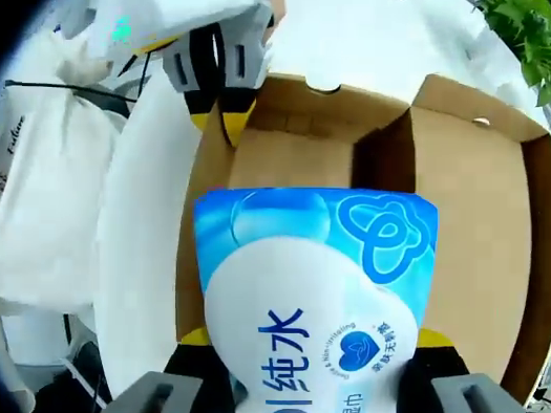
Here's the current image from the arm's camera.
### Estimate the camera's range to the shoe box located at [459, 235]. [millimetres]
Estimated at 116 millimetres.

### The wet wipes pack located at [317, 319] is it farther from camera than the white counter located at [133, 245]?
nope

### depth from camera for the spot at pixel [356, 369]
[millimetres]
55 millimetres from the camera.

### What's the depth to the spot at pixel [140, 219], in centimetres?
The spot at pixel [140, 219] sits about 22.5 centimetres away.

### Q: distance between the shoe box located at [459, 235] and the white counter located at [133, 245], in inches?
I get 12.5 inches.

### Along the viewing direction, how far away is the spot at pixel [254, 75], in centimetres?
I'd estimate 13.0 centimetres.

